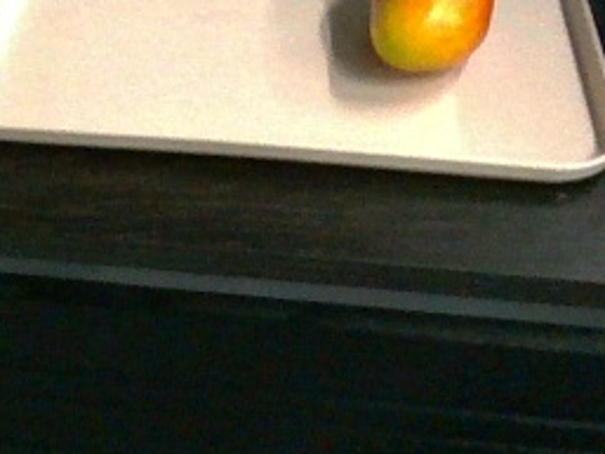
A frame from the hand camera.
* **the point at [309, 198] camera depth (cm):** 40.4
* **sensor-to-point at [507, 194] distance (cm):** 40.9
* **range to the point at [603, 168] (cm):** 41.2
* **range the point at [304, 241] to the point at [116, 398] (cm):** 12.5
* **estimated depth of the point at [304, 241] (cm):** 38.4
* **the point at [460, 448] depth (from camera) (cm):** 43.6
* **distance camera to the point at [95, 330] (cm):** 40.3
